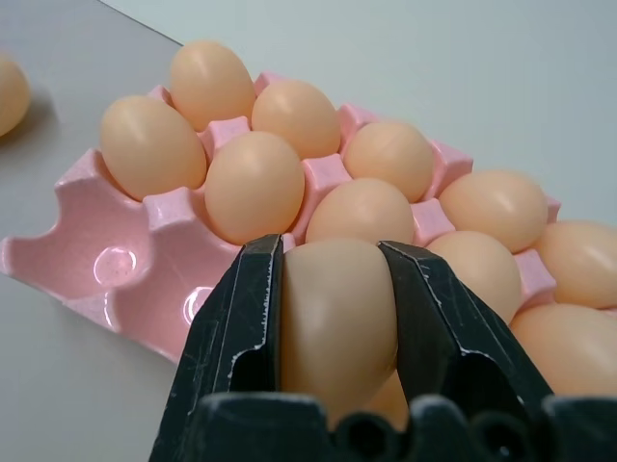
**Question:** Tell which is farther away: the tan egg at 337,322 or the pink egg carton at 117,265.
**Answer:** The pink egg carton is deeper.

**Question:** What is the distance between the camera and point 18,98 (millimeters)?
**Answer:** Its depth is about 177mm.

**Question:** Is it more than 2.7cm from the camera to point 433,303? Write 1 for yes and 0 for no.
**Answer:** 1

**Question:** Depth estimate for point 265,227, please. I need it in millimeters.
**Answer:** Its depth is about 146mm.

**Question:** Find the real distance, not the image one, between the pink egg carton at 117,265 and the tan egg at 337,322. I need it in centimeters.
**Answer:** Somewhere around 11.5cm.

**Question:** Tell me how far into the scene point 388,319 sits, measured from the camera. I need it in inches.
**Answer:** It's about 3.3in away.

